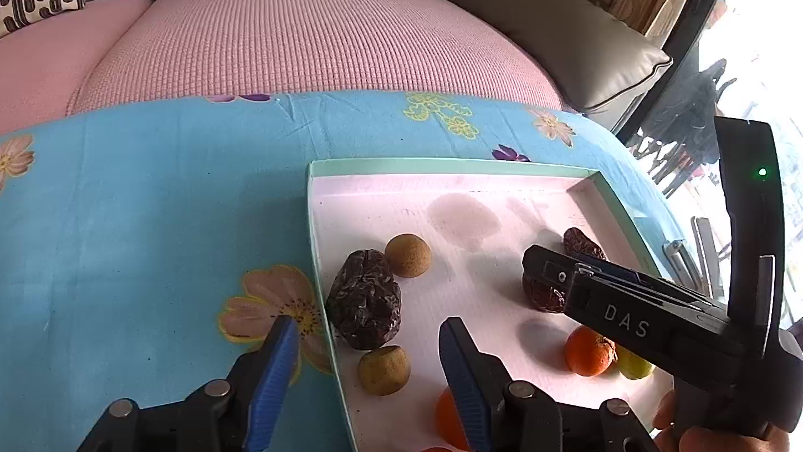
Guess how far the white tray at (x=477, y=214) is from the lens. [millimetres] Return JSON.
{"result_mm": 245}
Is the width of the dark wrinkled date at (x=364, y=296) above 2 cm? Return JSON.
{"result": true}
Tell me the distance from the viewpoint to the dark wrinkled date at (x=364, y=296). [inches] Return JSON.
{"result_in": 6.0}
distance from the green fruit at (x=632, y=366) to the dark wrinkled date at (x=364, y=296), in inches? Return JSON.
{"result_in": 7.8}
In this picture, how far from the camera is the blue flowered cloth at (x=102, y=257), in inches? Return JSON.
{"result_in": 6.5}
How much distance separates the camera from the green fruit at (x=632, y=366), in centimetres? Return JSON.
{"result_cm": 17.1}
